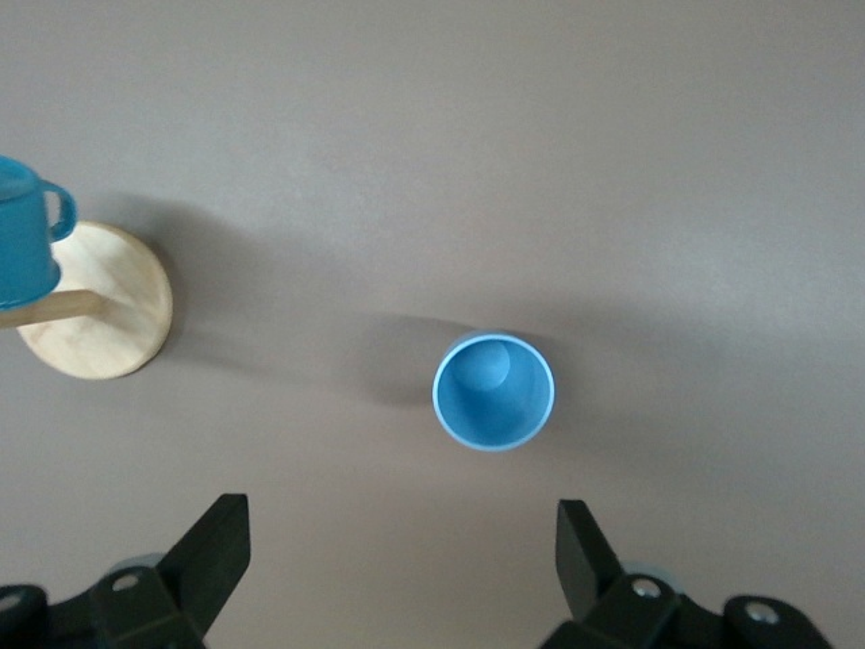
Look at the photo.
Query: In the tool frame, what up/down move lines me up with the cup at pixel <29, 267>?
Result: Up 87 millimetres
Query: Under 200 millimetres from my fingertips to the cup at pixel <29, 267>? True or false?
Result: False
